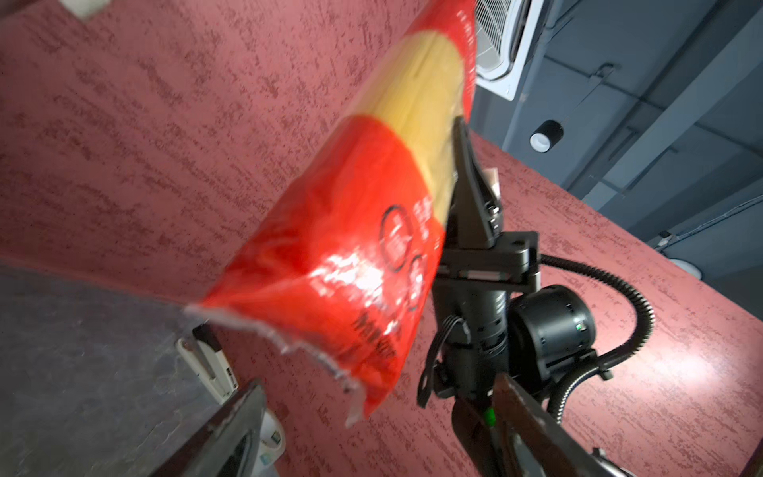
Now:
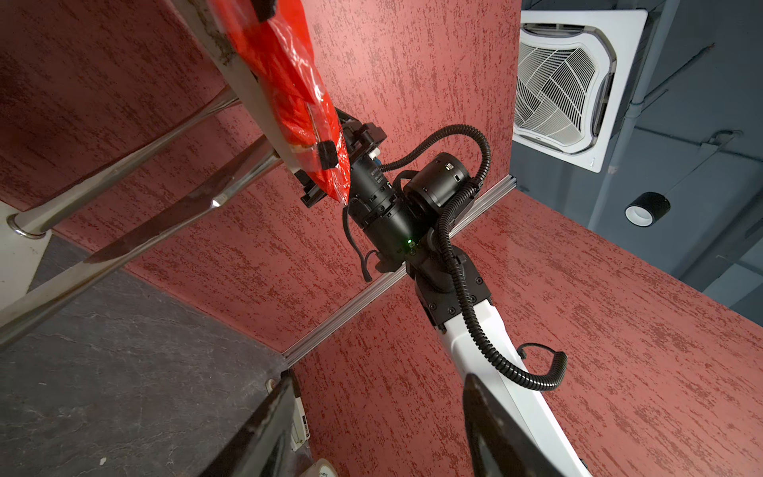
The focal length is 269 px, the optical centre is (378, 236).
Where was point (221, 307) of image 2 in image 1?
[88, 266]
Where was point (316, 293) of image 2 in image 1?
[227, 236]
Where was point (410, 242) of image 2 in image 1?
moved
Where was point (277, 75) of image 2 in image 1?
moved
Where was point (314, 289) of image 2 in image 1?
[222, 231]
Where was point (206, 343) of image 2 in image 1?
[69, 314]
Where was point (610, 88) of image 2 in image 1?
[529, 9]
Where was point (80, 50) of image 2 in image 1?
out of view
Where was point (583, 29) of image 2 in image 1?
out of view
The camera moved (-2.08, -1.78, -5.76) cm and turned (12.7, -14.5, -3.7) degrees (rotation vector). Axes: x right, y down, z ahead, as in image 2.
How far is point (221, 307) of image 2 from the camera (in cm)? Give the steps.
Match in image 1: (88, 266)
Lens distortion: small
Corrected for the turn = (88, 266) rotated by (-12.7, 14.5, 3.7) degrees = (196, 303)
Parallax in x = 196 - 221 = -25 px
Pixels from centre = 196 - 378 = -182 px
Depth = (focal length * move right - pixels from centre * move ahead) / parallax = (269 * (-2.08) - (-182) * (-5.76)) / (-25) = (-559.52 - 1048.32) / (-25) = -1607.84 / (-25) = 64.3 cm
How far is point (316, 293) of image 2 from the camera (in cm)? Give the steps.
Match in image 1: (227, 236)
Lens distortion: small
Corrected for the turn = (227, 236) rotated by (-12.7, 14.5, 3.7) degrees = (303, 287)
Parallax in x = 303 - 316 = -13 px
Pixels from centre = 303 - 378 = -75 px
Depth = (focal length * move right - pixels from centre * move ahead) / parallax = (269 * (-2.08) - (-75) * (-5.76)) / (-13) = (-559.52 - 432) / (-13) = -991.52 / (-13) = 76.3 cm
